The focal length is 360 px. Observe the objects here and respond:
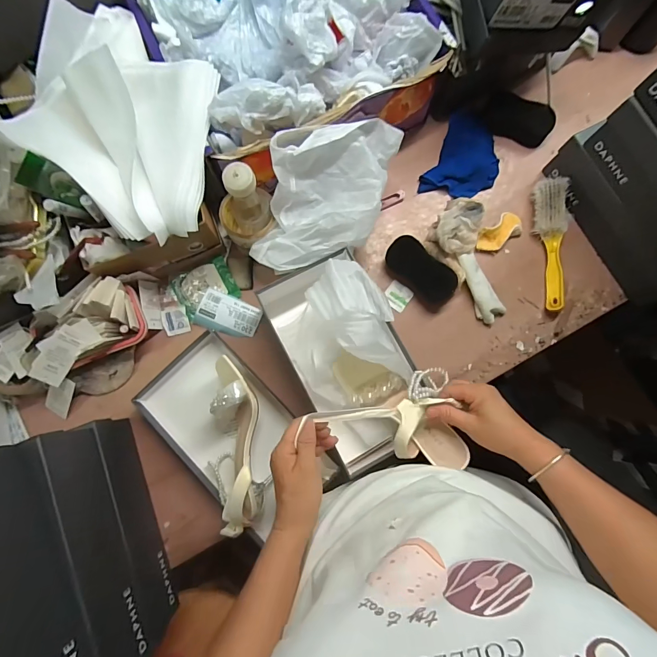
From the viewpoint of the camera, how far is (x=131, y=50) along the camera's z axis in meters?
0.524

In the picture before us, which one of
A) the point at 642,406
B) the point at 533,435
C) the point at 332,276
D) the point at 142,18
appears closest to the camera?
the point at 533,435

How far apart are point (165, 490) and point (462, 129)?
2.589 feet

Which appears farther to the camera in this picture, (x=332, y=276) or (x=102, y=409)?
(x=102, y=409)

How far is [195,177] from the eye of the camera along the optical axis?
1.637ft

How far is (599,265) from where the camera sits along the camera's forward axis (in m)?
0.637

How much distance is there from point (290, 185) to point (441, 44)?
12.02 inches

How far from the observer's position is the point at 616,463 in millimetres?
1253

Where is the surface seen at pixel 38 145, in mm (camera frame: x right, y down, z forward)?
(-379, -240, 473)

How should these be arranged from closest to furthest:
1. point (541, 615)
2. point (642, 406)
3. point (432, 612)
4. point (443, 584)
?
point (541, 615) → point (432, 612) → point (443, 584) → point (642, 406)

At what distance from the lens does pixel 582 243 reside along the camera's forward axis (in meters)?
0.639

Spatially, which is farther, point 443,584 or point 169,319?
point 169,319

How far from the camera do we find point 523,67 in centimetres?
60.9

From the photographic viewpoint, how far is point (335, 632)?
22.7 cm

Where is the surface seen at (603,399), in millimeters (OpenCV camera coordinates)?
(794, 205, 1042)

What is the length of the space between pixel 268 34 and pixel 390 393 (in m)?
0.578

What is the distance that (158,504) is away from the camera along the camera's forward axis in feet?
1.859

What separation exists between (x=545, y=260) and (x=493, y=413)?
347 mm

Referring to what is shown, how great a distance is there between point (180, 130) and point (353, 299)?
0.338 meters

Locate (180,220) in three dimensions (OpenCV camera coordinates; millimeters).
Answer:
(-202, -148, 493)

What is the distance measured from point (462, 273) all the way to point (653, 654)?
49.0 cm

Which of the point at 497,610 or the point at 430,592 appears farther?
the point at 430,592

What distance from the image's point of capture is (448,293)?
618 millimetres
